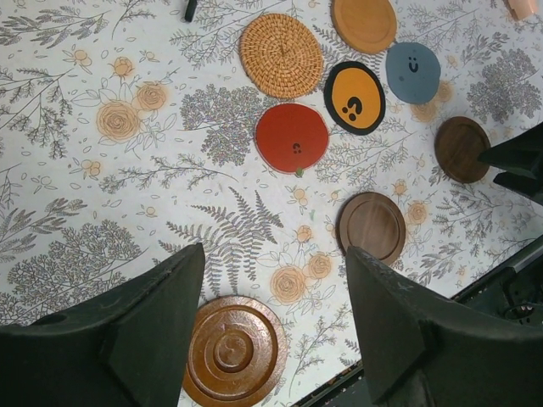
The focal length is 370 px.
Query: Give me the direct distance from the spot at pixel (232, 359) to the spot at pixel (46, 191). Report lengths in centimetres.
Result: About 23.4 cm
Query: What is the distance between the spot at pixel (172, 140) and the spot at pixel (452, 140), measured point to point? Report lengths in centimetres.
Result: About 35.1 cm
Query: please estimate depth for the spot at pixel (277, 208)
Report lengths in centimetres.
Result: About 39.5 cm
